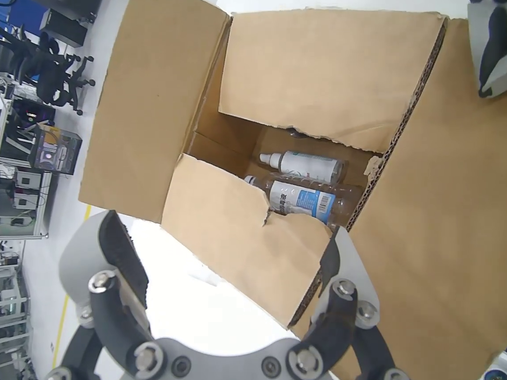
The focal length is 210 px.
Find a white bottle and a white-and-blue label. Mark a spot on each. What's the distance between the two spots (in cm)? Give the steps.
White bottle: at (318, 167), depth ≈ 31.4 cm
White-and-blue label: at (288, 198), depth ≈ 31.0 cm
Gap across the image ≈ 6.5 cm
Depth gap = 31.4 − 31.0 = 0.4 cm
Distance = √(gap across the image² + depth gap²) = √(6.5² + 0.4²) = 6.5 cm
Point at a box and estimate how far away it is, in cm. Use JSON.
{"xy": [385, 86], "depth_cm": 17.5}
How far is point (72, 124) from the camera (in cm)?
262.4
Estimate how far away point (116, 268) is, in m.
0.08
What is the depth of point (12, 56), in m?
2.08
